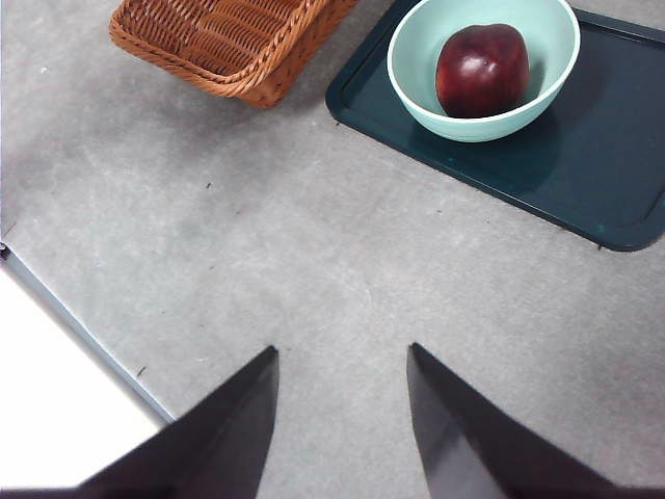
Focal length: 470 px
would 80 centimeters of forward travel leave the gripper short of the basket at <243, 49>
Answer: no
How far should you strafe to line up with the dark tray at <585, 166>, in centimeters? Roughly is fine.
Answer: right by 16
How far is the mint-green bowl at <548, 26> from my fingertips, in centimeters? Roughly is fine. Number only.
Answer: 29
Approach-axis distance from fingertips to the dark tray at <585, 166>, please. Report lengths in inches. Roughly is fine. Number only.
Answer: 8
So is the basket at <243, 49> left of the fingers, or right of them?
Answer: left
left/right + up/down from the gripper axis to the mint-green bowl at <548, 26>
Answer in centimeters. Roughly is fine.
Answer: right by 14; up by 10
